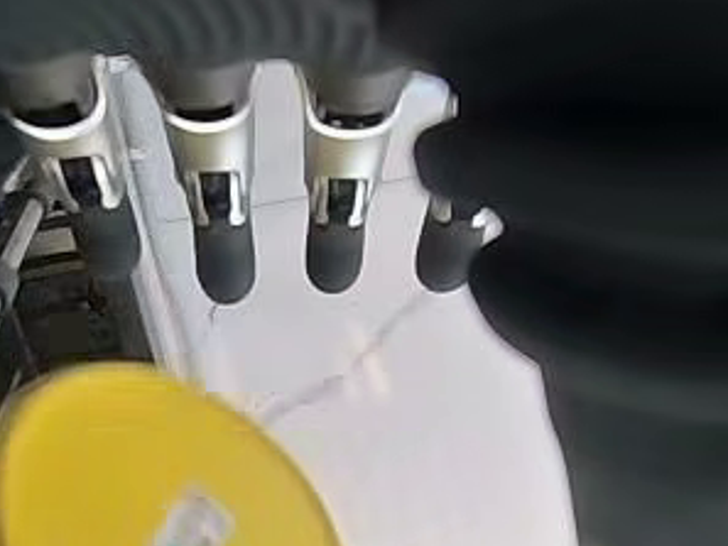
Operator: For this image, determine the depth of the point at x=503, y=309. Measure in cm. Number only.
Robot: 6.6
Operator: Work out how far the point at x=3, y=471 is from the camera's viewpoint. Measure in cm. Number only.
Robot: 26.8
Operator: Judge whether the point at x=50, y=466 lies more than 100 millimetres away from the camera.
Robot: yes
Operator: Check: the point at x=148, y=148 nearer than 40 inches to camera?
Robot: yes
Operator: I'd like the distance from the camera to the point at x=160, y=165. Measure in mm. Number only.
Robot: 586
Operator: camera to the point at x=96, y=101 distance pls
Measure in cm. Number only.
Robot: 13.4
